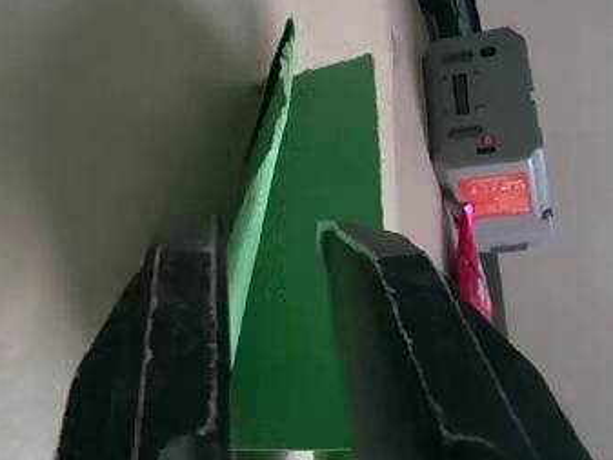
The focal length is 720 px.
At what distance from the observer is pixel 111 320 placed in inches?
2.78

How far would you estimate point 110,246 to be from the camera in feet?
0.41

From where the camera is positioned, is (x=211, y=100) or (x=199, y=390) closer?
(x=199, y=390)

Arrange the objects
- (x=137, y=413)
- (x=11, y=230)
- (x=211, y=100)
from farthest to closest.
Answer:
(x=211, y=100), (x=11, y=230), (x=137, y=413)

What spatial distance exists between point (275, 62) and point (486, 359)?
12.2 cm

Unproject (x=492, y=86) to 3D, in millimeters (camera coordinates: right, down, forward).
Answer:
(129, -101, 510)

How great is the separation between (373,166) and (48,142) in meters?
0.07

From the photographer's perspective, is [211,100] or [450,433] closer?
[450,433]

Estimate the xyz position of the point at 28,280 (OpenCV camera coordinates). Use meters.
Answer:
(-0.042, 0.008, 0.106)

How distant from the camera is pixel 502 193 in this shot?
0.53 metres

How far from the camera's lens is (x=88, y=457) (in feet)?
0.19

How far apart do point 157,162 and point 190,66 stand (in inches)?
1.17

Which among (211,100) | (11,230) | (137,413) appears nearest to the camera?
(137,413)

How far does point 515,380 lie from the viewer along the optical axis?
6.9cm

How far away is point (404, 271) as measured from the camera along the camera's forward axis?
0.08 meters

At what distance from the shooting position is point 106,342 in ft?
0.22

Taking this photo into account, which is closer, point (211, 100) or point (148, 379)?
point (148, 379)

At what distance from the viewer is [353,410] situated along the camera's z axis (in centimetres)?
8.4

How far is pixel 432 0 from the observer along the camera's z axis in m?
0.55

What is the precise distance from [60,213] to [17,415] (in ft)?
0.10

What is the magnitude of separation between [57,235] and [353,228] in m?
0.05

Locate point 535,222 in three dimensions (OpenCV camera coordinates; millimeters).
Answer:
(171, -7, 562)
